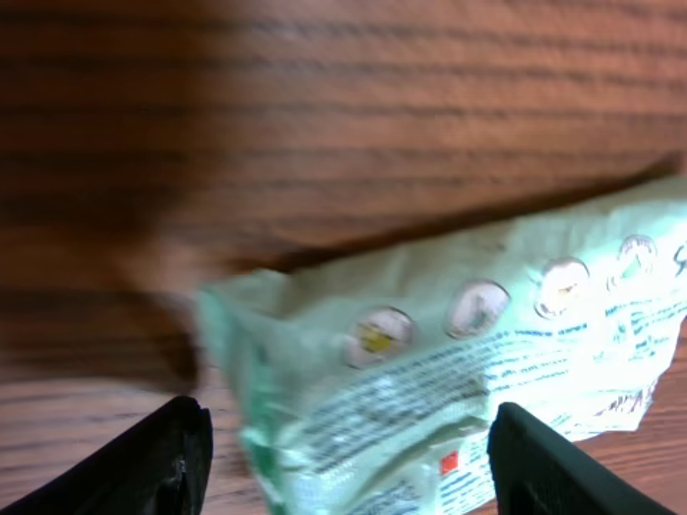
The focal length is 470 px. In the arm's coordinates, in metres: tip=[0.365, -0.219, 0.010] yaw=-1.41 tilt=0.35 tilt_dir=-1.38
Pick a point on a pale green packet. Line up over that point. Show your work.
Pale green packet: pixel (377, 348)
Spot straight below the gripper: (340, 422)
Error right in the picture: about 0.004 m
Error up in the picture: about 0.024 m
Picture right, in the arm's axes = (cos(yaw), sin(yaw)) = (cos(-1.41), sin(-1.41)) = (0.160, -0.987)
Picture up, in the arm's axes = (-sin(yaw), cos(yaw)) = (0.987, 0.160)
Move = error right * picture right + error up * picture up = 0.004 * (0.160, -0.987) + 0.024 * (0.987, 0.160) = (0.024, 0.000) m
Target = tip + move = (0.365, -0.219) + (0.024, 0.000) = (0.389, -0.219) m
Length of the move = sqrt(0.024^2 + 0.000^2) = 0.024 m
Already lined up (within 0.02 m)? 0.024 >= 0.02, so no
